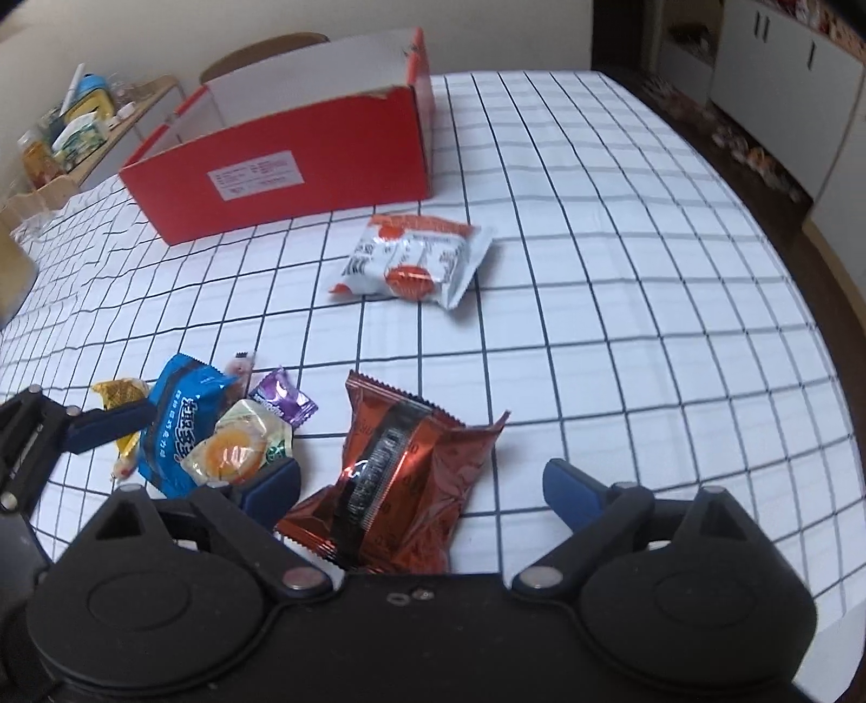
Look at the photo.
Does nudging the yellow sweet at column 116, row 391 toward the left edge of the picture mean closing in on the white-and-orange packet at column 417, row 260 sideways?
No.
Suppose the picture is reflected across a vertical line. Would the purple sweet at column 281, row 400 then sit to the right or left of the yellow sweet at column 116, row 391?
Left.
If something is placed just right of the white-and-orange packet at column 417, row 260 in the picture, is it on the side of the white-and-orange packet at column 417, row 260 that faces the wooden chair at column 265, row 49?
No.
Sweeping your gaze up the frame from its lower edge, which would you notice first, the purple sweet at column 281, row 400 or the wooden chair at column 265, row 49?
The purple sweet.
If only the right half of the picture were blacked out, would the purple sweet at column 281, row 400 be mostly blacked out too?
No.
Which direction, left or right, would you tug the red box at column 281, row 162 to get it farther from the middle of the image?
Left.
